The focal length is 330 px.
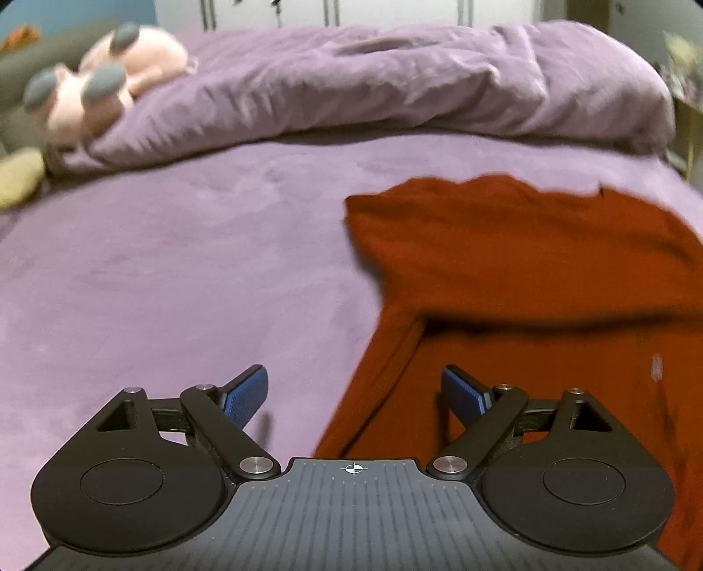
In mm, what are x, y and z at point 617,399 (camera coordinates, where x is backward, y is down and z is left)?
(-148, 68, -165)

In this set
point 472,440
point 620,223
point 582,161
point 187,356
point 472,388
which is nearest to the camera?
point 472,440

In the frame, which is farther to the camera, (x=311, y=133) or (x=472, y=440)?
(x=311, y=133)

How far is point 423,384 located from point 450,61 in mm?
481

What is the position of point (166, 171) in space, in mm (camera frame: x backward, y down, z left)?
(-462, -201, 312)

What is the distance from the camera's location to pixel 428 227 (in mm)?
257

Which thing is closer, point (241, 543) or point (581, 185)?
point (241, 543)

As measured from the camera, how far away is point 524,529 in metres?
0.040

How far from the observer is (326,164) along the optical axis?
1.314ft

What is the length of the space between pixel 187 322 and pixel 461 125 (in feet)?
1.592

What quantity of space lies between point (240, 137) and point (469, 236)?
1.362 feet

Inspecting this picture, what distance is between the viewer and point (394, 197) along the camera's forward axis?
279 mm

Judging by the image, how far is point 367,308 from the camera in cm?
23.2

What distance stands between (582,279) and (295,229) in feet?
0.846

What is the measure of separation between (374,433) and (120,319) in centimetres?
23.2

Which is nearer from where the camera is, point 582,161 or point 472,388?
point 472,388

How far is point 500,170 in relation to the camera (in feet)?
1.231

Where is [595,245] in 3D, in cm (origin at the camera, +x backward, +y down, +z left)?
(-24.1, -4.2, -22.3)

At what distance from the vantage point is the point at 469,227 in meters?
0.259

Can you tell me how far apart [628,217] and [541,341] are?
0.262 meters

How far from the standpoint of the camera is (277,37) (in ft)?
2.561

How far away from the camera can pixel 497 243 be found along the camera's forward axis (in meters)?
0.247

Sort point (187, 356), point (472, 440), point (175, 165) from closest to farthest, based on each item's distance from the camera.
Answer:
point (472, 440) → point (187, 356) → point (175, 165)
